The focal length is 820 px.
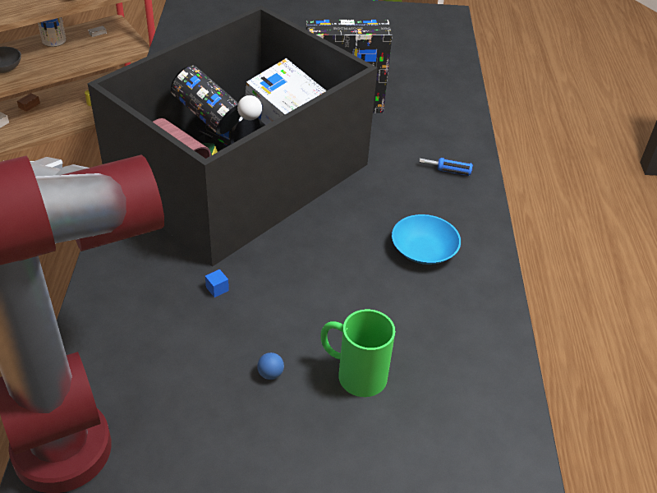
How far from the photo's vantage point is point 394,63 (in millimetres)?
1878

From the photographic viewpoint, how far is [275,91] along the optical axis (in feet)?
4.882

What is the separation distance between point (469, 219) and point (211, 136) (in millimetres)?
508

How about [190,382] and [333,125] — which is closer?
[190,382]

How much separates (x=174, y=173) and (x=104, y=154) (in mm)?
220

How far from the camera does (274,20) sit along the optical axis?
1572mm

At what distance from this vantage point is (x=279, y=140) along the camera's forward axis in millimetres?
1350

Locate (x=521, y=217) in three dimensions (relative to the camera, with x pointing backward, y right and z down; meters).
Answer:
(-2.435, 0.571, -0.087)

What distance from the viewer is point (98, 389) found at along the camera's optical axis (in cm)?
120.4

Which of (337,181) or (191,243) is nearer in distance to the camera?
(191,243)

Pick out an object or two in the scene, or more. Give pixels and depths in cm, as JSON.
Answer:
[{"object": "block", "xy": [217, 283], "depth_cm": 133.0}, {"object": "bowl", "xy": [426, 239], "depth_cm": 146.1}, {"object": "can", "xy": [205, 99], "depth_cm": 143.7}, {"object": "ball", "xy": [270, 366], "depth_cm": 120.6}]

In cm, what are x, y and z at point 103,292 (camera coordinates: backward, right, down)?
(-133.9, -36.6, 7.6)

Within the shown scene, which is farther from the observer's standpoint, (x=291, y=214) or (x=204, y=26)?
(x=204, y=26)

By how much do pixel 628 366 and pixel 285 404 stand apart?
1180 millimetres

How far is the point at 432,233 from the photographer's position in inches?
57.76

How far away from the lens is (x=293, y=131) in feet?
4.478

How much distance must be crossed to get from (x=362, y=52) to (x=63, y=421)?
947mm

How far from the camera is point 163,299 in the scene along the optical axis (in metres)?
1.335
